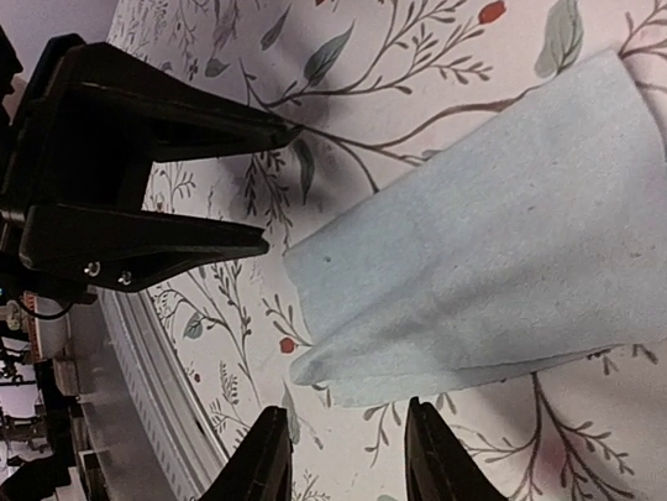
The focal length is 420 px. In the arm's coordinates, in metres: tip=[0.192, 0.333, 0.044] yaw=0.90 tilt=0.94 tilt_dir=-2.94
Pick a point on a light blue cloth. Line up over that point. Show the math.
Light blue cloth: at (546, 243)
Where the gripper would land: (434, 385)
Offset right in the image ≈ 0.035 m
Offset up in the image ≈ 0.042 m
Image right, in the arm's axes = (cos(yaw), sin(yaw)) = (cos(0.90), sin(0.90)) = (0.622, 0.783)
Image up, in the arm's axes = (-sin(yaw), cos(yaw)) = (-0.783, 0.622)
Move = offset right × image right + offset up × image up = 0.035 × (0.622, 0.783) + 0.042 × (-0.783, 0.622) = (-0.011, 0.054) m
Goal = tip + move = (0.192, 0.333) + (-0.011, 0.054) = (0.181, 0.387) m
Length of the move = √((-0.011)² + 0.054²) = 0.055 m
Lined up before the move (within 0.02 m)? 0.055 ≥ 0.02, so no
